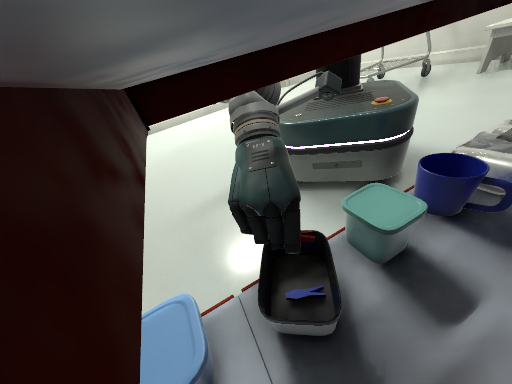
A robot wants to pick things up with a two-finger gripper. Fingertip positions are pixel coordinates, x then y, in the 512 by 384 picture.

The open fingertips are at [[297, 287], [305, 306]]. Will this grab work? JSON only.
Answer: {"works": true}

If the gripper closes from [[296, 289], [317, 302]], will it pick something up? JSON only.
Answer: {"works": false, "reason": "slips"}

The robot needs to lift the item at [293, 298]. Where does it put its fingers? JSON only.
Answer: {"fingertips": [[303, 284], [310, 308]]}

